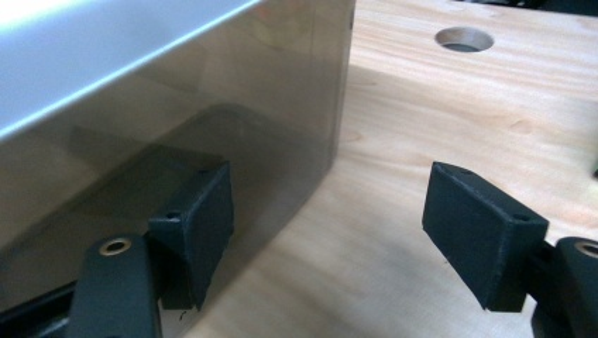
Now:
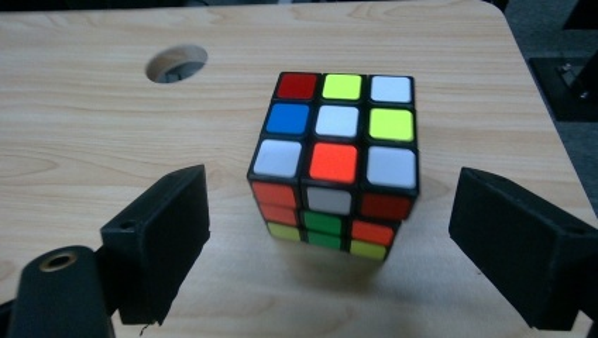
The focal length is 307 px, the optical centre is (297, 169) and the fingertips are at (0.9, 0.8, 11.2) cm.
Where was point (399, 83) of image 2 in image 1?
out of view
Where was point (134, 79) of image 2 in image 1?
[426, 42]
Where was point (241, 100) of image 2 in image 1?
[537, 78]
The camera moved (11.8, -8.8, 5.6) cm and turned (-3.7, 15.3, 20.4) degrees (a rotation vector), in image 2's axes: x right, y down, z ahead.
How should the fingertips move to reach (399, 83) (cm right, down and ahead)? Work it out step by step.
In image 1: out of view, so can't triangulate
Depth by eye ≈ 11.7 cm
Right of the camera = (x - centre x) * depth / focal length = (399 - 297) * 11.7 / 307 = 3.9 cm
Down from the camera = (y - centre y) * depth / focal length = (83 - 169) * 11.7 / 307 = -3.3 cm
From the fingertips = (right, down, depth) - fingertips = (3.9, -3.3, 11.7) - (0.9, 0.8, 11.2) = (3.0, -4.1, 0.5) cm
Is that point where the fingertips would close? no
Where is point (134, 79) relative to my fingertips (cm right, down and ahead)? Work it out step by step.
In image 1: (426, 42)
Lens distortion: small
With the camera's turn undone = (426, 42) rotated by (3.7, -15.3, -20.4) degrees = (288, 3)
Parallax in x = 288 - 134 = 154 px
Pixels from centre = 288 - 297 = -9 px
Depth = (focal length * move right - pixels from centre * move ahead) / parallax = (307 * 11.8 - (-9) * 5.6) / 154 = (3622.6 - (-50.4)) / 154 = 3673 / 154 = 23.9 cm
Right of the camera = (x - centre x) * depth / focal length = (134 - 297) * 23.9 / 307 = -12.7 cm
Down from the camera = (y - centre y) * depth / focal length = (79 - 169) * 23.9 / 307 = -7.0 cm
From the fingertips = (right, down, depth) - fingertips = (-12.7, -7.0, 23.9) - (0.9, 0.8, 11.2) = (-13.6, -7.8, 12.7) cm
Is that point where the fingertips would close? no
